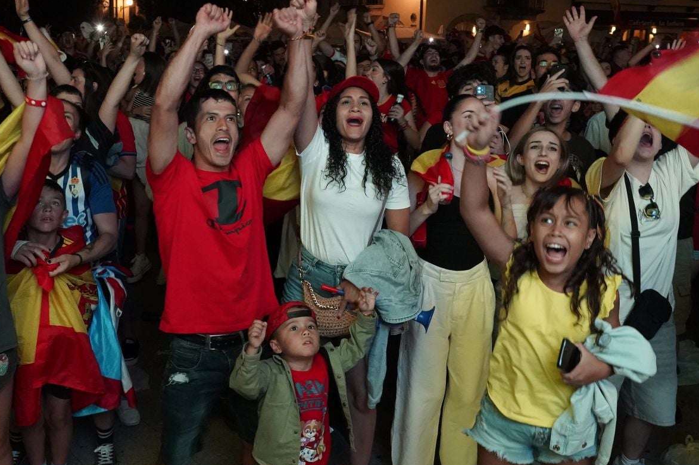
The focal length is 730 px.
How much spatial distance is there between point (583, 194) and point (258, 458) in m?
1.67

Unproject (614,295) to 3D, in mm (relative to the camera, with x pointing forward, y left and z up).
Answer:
(2845, -999, -237)

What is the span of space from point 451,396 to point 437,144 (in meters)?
1.48

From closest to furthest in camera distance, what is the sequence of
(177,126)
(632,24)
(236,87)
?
1. (177,126)
2. (236,87)
3. (632,24)

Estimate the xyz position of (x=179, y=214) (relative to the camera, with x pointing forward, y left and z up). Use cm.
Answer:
(309, 73, 8)

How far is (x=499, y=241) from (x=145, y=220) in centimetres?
469

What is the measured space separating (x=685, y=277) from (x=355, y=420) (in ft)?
8.91

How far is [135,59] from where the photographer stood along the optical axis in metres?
4.02

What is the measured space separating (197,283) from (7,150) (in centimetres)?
101

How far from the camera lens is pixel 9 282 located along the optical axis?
11.3ft

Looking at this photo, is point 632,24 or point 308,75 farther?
point 632,24

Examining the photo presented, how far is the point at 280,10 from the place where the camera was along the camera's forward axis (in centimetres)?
321

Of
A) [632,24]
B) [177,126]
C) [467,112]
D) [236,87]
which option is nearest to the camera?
[177,126]

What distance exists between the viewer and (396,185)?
3.53 metres

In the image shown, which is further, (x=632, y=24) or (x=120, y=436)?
(x=632, y=24)

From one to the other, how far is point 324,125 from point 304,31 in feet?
1.74

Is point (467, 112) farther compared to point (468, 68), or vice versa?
point (468, 68)

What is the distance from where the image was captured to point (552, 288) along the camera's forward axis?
9.38 ft

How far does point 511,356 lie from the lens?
289 centimetres

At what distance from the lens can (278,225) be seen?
20.2ft

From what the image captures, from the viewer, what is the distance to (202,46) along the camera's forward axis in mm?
3086

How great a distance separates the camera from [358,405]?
3.62 metres

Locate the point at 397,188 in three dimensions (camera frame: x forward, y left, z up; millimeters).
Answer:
(3528, -229, 216)
